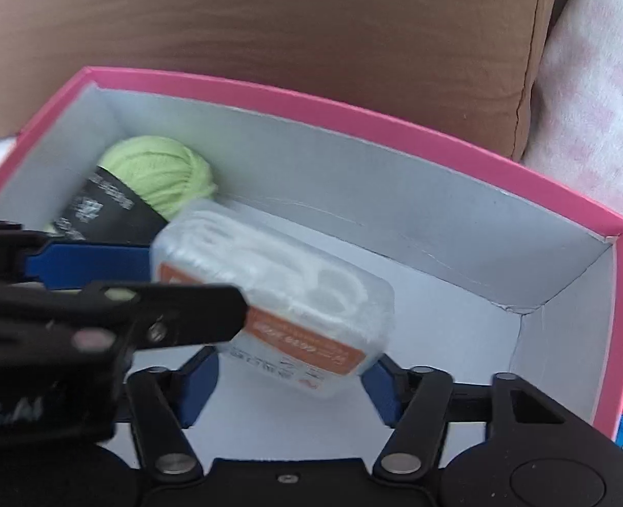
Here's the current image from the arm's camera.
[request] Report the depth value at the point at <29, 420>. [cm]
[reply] 4.3 cm
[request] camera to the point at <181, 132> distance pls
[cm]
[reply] 19.5 cm
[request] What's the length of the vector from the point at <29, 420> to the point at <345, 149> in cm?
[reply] 14.3 cm
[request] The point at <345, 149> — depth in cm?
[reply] 15.4 cm
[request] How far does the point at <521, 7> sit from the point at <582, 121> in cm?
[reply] 7.7 cm
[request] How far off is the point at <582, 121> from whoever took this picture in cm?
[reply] 17.0 cm
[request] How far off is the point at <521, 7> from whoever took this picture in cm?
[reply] 13.6 cm
